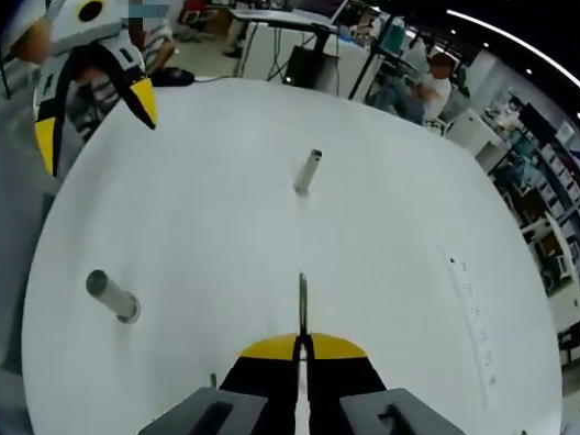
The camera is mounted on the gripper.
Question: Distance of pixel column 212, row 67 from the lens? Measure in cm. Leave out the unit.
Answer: 231.7

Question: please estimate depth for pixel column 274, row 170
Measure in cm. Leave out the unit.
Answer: 30.6

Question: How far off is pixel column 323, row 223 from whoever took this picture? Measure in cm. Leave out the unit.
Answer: 27.3

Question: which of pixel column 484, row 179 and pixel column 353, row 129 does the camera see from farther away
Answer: pixel column 484, row 179

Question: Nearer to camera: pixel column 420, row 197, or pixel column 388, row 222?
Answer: pixel column 388, row 222

